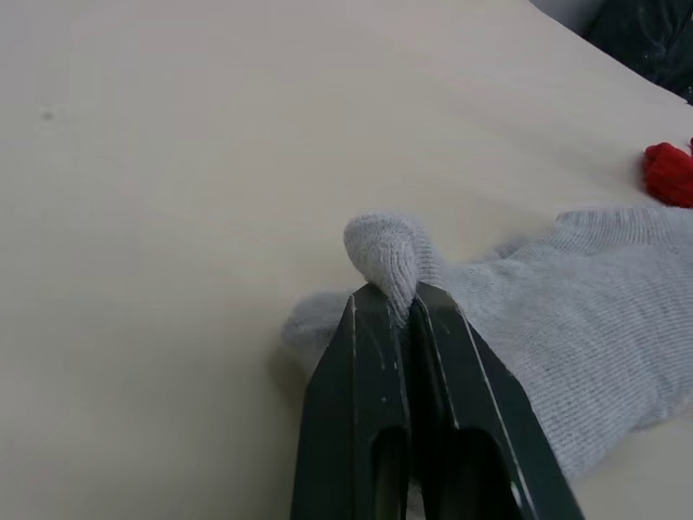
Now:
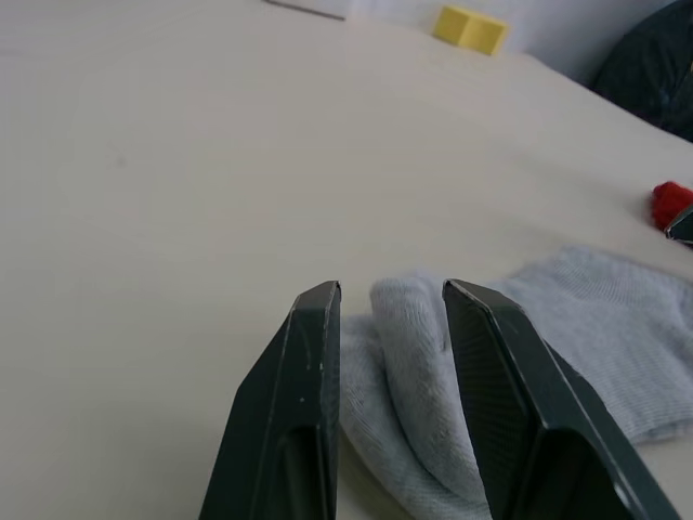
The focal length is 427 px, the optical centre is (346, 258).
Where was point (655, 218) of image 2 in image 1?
[647, 182]
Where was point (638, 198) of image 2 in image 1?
[630, 163]
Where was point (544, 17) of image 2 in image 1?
out of view
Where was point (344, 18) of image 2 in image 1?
out of view
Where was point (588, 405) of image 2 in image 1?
on the gripper
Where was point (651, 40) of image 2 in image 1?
out of view
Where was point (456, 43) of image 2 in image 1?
out of view
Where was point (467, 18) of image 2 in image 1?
out of view
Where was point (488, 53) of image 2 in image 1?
out of view
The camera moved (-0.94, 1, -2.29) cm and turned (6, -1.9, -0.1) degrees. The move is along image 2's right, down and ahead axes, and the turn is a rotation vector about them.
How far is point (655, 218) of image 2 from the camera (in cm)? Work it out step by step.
Same point in image 1: (647, 182)
Lens distortion: small
Without the rotation = (647, 182) rotated by (-6, 1.9, 0.1) degrees = (665, 227)
Disparity in x = 665 − 655 = 10 px
Pixels from centre = 665 − 346 = 319 px
Depth = (focal length × move right − pixels from centre × move ahead) / disparity = (427 × (-0.94) − 319 × (-2.29)) / 10 = (-401.38 − (-730.51)) / 10 = 329.13 / 10 = 32.9 cm
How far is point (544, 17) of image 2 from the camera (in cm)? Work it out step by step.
Same point in image 1: out of view, so can't triangulate
Estimated depth ≈ 76.9 cm
